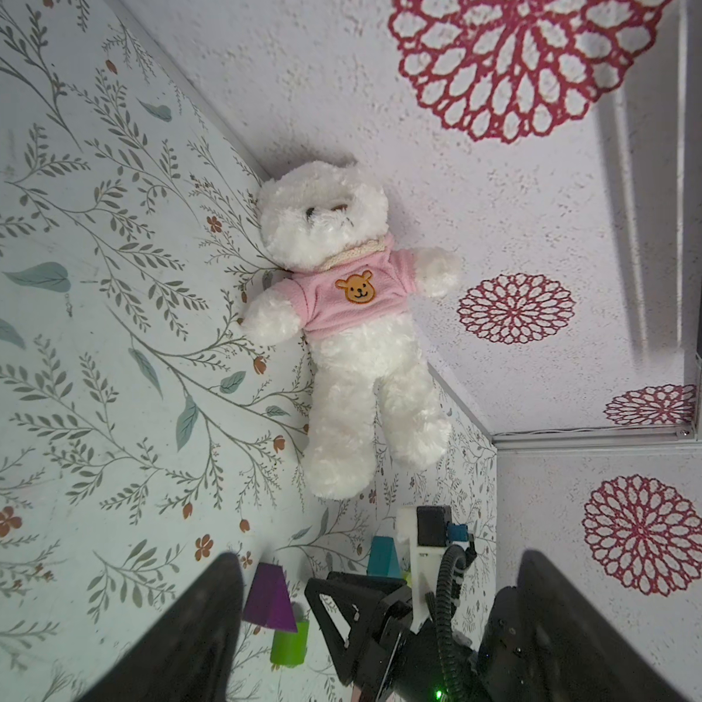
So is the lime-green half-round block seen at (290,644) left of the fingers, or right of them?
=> Left.
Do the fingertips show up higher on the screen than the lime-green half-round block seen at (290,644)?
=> Yes.
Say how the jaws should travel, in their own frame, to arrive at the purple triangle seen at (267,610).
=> 9.5 cm left / 23.0 cm down / 12.9 cm forward.
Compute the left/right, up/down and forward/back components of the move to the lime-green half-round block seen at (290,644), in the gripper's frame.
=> 8.1 cm left / 27.2 cm down / 12.8 cm forward.
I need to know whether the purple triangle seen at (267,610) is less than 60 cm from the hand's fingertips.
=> Yes.
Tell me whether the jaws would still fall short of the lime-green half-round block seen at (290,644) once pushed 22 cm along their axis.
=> No.
